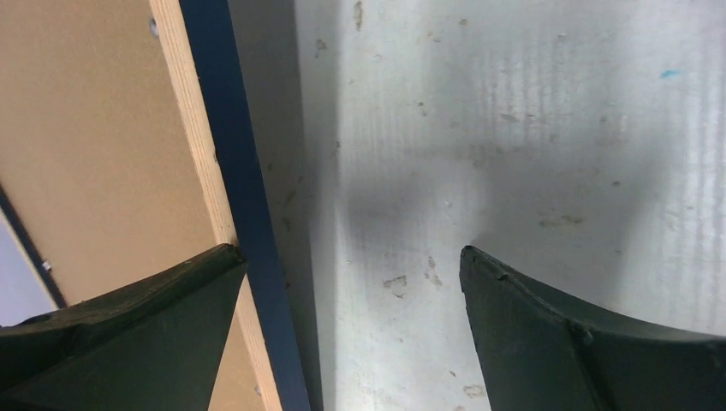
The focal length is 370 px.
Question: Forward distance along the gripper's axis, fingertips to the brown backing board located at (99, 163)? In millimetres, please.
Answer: 79 mm

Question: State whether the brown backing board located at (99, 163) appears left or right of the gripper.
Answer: Left

